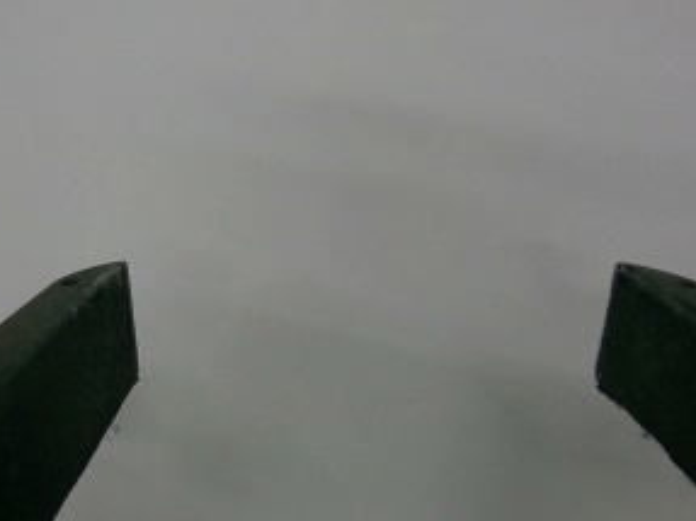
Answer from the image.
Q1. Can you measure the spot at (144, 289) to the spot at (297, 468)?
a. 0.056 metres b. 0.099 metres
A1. a

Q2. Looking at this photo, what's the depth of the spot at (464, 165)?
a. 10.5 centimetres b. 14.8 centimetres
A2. b

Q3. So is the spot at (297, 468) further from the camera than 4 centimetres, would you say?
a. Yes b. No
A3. a

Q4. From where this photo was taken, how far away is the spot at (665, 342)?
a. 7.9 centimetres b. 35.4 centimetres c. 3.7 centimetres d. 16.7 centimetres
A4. a

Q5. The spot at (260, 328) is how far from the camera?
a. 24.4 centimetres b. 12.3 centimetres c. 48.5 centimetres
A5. b

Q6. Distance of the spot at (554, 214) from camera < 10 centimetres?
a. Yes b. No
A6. b

